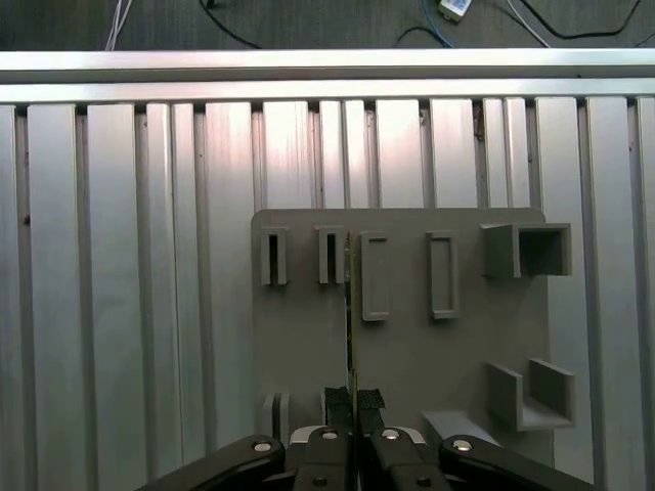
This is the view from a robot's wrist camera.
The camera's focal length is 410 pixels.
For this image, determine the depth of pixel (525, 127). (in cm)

29.4 cm

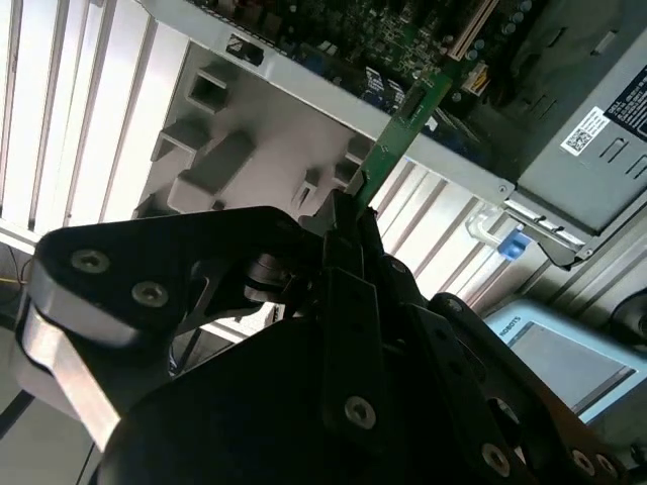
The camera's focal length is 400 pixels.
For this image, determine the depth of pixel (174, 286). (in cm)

7.9 cm

